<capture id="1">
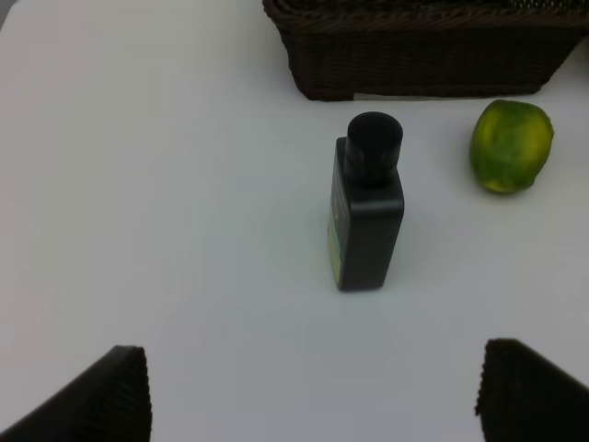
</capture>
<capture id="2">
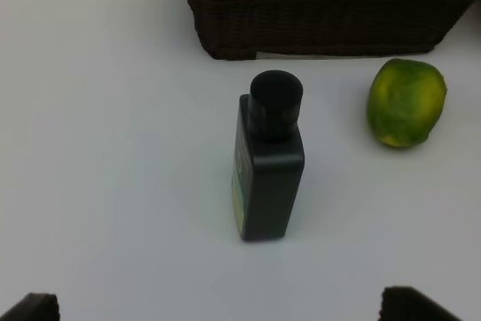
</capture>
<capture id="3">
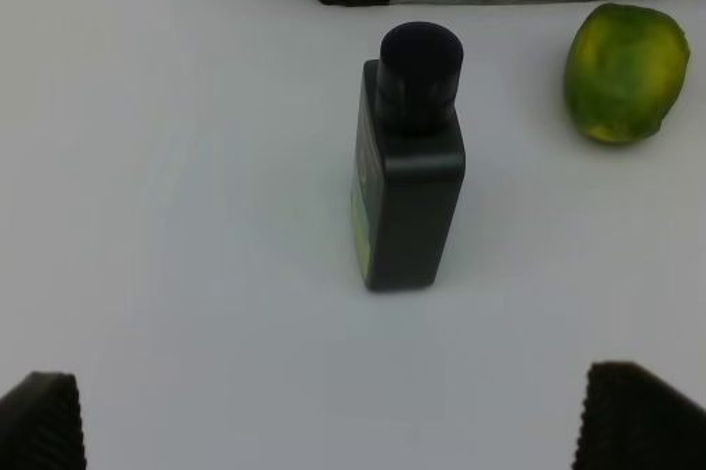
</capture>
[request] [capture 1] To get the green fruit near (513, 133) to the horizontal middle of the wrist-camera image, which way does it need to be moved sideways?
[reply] left
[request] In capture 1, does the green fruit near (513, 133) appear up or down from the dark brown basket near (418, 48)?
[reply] down
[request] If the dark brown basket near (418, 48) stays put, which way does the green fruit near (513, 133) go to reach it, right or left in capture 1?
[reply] left
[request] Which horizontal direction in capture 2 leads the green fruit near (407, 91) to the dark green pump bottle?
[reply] left
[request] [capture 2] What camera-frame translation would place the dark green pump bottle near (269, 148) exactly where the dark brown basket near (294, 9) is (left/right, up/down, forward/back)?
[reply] right: 1.5 inches, then up: 5.1 inches, then forward: 5.3 inches
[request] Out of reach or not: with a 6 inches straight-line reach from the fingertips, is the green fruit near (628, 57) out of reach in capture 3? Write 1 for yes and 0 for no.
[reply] 1
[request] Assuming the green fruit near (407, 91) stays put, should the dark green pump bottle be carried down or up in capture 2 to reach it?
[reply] up
